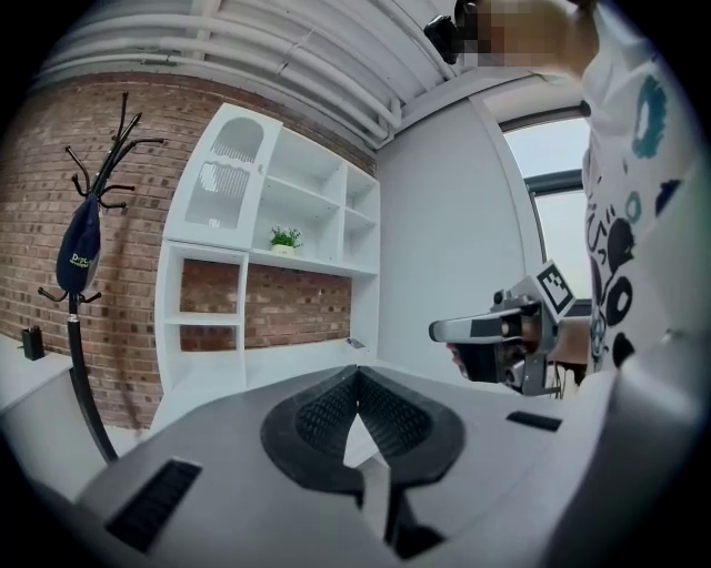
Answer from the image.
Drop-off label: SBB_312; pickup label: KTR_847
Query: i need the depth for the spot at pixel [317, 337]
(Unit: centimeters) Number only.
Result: 105.3
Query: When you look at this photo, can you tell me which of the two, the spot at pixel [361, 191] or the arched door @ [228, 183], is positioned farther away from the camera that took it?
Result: spot at pixel [361, 191]
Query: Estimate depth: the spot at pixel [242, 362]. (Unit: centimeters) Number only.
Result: 50.5
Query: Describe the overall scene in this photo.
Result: A wide fisheye view shows a room with a brick wall, a white shelving unit holding a small plant, and a black coat stand with a dark blue item hanging on it. On the right, a person in a white patterned top is by a window, with a second gripper-like device in front of them. Dark textured gripper jaws are in the foreground, and pipes run across the white ceiling.
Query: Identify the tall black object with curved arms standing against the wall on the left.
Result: It is a coat stand.
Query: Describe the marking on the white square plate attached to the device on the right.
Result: It has a black-and-white blocky square marker printed on it.
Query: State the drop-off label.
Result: The drop-off label is SBB_312.
